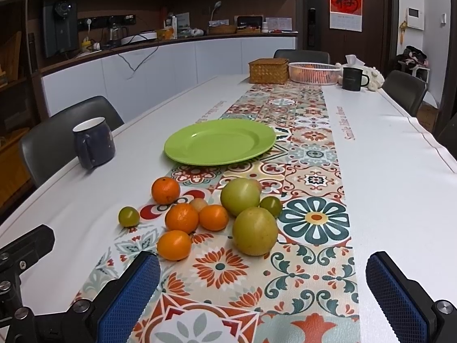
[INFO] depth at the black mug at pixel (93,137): 0.408 m
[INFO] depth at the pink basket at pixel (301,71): 1.033 m
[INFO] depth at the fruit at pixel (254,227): 0.244 m
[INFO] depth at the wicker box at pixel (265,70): 1.018 m
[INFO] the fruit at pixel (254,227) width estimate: 0.046 m
